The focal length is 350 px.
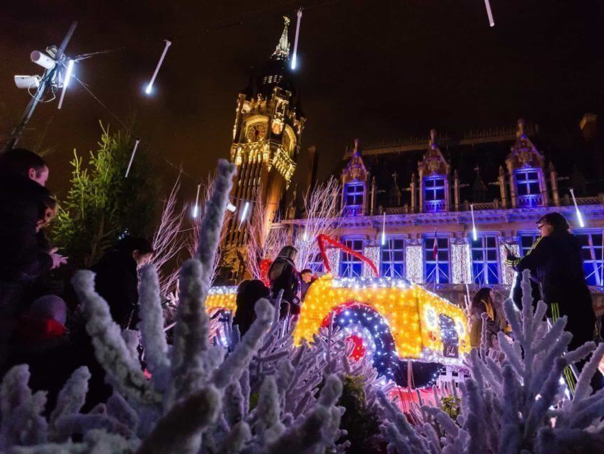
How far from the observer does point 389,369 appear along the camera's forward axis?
658 centimetres

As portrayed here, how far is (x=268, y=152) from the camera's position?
34434 mm

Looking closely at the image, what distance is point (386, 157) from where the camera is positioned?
26.4 metres

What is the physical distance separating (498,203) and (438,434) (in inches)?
797

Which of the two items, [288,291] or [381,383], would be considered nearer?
[381,383]

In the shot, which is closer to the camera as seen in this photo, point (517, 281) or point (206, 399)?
point (206, 399)

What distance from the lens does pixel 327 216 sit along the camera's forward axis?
22848 mm

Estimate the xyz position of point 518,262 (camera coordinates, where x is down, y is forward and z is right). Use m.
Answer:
(0.41, 3.94, 2.48)

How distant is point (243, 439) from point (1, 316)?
209 centimetres

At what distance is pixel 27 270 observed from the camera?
2.19 metres

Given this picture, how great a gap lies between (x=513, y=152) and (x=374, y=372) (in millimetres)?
22564

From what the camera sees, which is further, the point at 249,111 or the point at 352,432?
the point at 249,111

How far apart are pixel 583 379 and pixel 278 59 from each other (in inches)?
1704

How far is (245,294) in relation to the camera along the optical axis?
13.4 feet

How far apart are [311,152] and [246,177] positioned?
290 inches

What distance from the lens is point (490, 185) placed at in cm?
2151

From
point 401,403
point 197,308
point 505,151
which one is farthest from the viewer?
point 505,151

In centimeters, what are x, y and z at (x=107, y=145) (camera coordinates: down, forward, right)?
(-328, 1437, -780)

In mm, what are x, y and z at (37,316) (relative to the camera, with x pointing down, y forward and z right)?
(508, 2044, -1499)

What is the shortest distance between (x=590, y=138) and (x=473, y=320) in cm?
2348

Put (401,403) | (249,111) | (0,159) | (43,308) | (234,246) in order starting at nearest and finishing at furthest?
(43,308) → (0,159) → (401,403) → (234,246) → (249,111)

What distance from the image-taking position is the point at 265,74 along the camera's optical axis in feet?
138

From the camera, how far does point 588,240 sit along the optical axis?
1745 centimetres
